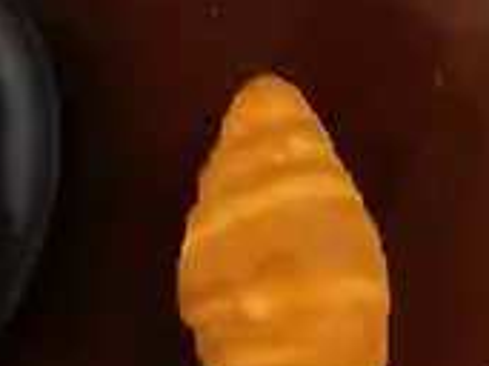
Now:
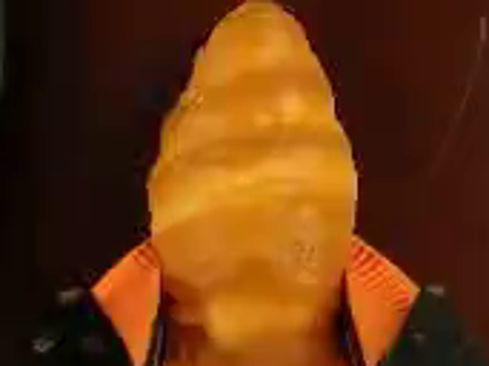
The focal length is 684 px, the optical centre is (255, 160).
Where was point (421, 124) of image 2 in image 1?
[402, 161]
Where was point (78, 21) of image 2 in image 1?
[118, 119]
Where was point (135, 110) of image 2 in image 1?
[168, 180]
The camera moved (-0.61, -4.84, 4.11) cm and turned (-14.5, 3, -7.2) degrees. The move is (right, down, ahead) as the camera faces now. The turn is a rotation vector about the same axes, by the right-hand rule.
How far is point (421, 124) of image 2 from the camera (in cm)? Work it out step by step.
Match in image 1: (402, 161)
Lens distortion: small
With the camera's turn undone = (402, 161) rotated by (14.5, -3, 7.2) degrees = (378, 2)
Shift in y = 2 - 124 = -122 px
Pixels from centre = 2 - 160 = -158 px
Depth = (focal length * move down - pixels from centre * move ahead) / shift = (684 * (-4.84) - (-158) * 4.11) / (-122) = (-3310.56 - (-649.38)) / (-122) = -2661.18 / (-122) = 21.8 cm
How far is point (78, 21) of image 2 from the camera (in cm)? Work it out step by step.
Match in image 1: (118, 119)
Lens distortion: small
With the camera's turn undone = (118, 119) rotated by (14.5, -3, 7.2) degrees = (90, -83)
Shift in y = -83 - 21 = -104 px
Pixels from centre = -83 - 160 = -243 px
Depth = (focal length * move down - pixels from centre * move ahead) / shift = (684 * (-4.84) - (-243) * 4.11) / (-104) = (-3310.56 - (-998.73)) / (-104) = -2311.83 / (-104) = 22.2 cm
